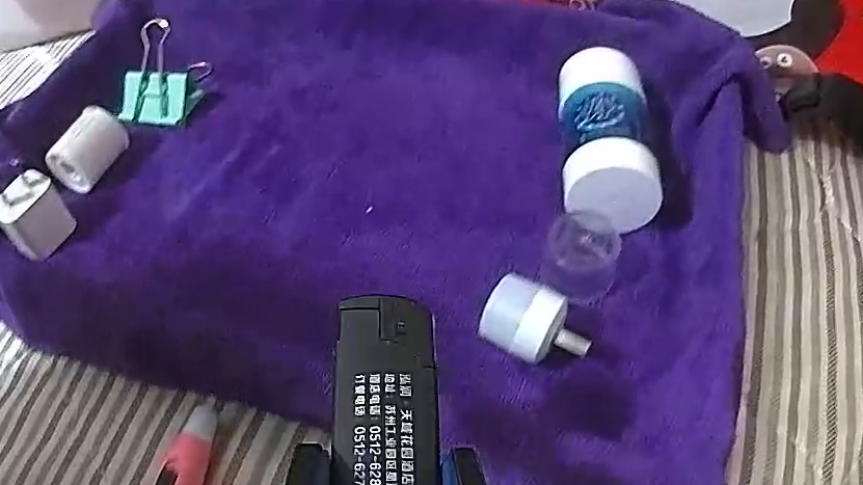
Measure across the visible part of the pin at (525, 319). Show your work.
Physical size ~ 3.4 cm
Opposite edges: (487, 300), (585, 349)
Size in pixels = sqrt((585 - 487)**2 + (349 - 300)**2) = 110 px
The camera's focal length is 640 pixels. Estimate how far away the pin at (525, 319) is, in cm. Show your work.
Depth = focal length * physical size / size in pixels = 640 * 3.4 / 110 = 19.8 cm
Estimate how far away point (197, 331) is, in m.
0.185
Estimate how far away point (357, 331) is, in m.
0.132
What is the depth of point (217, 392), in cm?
20.6
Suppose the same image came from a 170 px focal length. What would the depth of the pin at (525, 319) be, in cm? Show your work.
Depth = focal length * physical size / size in pixels = 170 * 3.4 / 110 = 5.3 cm
